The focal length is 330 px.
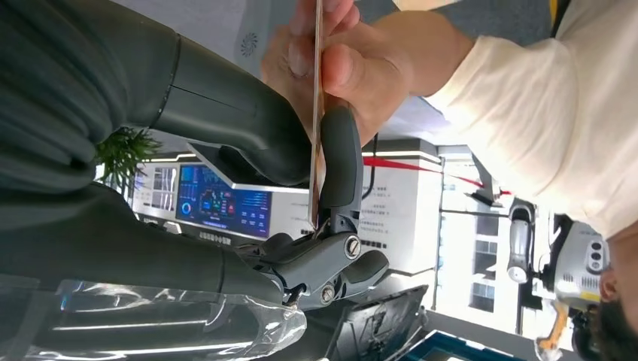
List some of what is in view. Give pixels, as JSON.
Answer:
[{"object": "ID card", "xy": [316, 113]}]

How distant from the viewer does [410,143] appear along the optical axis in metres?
5.641

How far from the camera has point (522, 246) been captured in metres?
1.586

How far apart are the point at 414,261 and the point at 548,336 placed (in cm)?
391.2

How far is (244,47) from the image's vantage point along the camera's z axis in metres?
1.230

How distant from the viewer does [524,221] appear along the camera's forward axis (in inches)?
62.59

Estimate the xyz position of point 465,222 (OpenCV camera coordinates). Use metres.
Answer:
(2.684, 0.703, 5.881)

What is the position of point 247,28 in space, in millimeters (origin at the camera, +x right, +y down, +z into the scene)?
(-269, -593, 1223)

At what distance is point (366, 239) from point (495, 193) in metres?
2.749

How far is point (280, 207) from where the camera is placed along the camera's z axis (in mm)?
6690

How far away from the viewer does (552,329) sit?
4.766ft

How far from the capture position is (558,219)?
1.519 meters

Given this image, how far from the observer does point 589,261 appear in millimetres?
1357
